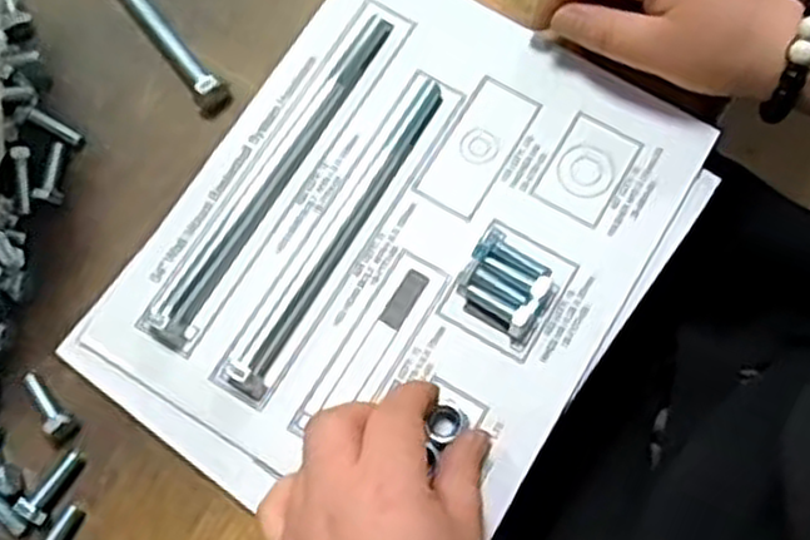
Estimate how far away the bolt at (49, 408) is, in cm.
37.9
